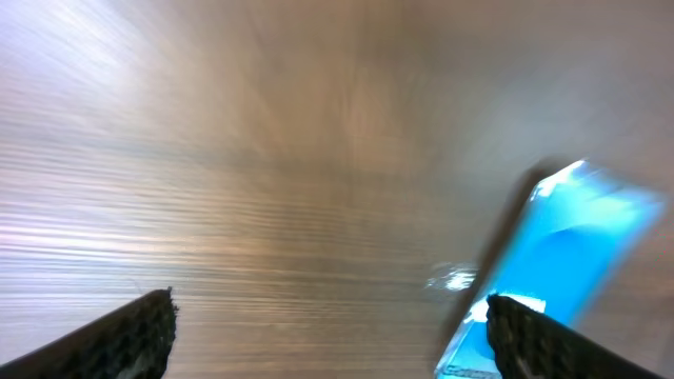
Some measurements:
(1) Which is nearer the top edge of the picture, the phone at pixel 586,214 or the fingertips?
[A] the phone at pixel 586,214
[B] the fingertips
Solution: [A] the phone at pixel 586,214
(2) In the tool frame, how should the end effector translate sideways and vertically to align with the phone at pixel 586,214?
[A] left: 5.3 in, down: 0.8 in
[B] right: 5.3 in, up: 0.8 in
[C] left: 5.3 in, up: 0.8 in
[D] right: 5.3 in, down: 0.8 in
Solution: [D] right: 5.3 in, down: 0.8 in
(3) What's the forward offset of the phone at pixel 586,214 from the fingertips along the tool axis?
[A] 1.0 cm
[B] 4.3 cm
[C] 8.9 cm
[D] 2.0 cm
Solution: [C] 8.9 cm
